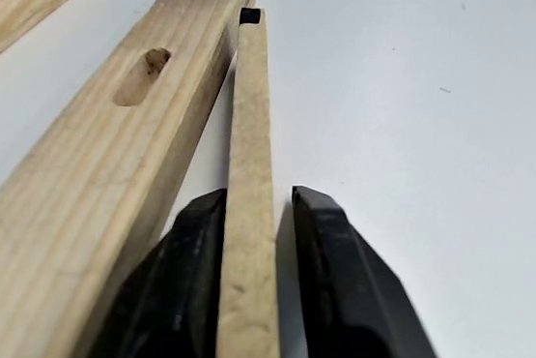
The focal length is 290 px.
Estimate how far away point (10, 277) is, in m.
0.067
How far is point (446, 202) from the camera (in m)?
0.105
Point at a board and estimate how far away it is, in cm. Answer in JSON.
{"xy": [79, 212], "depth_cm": 7.6}
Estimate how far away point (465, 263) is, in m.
0.093
